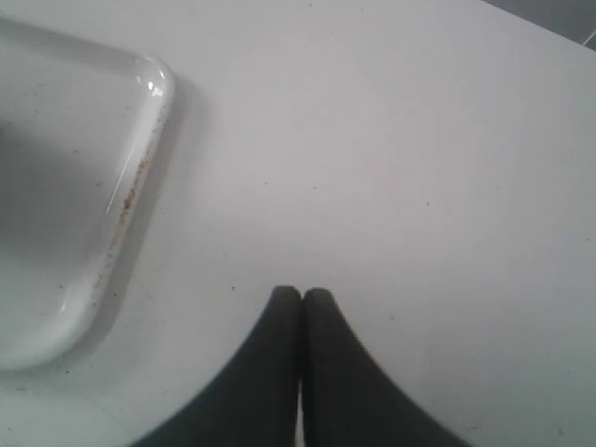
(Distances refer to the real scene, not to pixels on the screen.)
<question>How far is the point at (157,304) located from the point at (336,130)?</question>
<answer>15.9cm</answer>
<question>How far is the point at (228,58) located from the point at (549,356)?</question>
<answer>27.1cm</answer>
<question>How far is the point at (184,391) located from the point at (170,242)?</question>
<answer>7.6cm</answer>
<question>Seen from the camera, which is farther off, the point at (190,442) or the point at (228,58)?</question>
<answer>the point at (228,58)</answer>
<question>Is the gap between the camera and the point at (170,242) smaller than 38cm? True or false?</question>
<answer>true</answer>
<question>Depth reading at the point at (336,130)?</question>
<answer>33.4cm</answer>
<question>what depth is the point at (549,356) at</question>
<answer>29.3cm</answer>
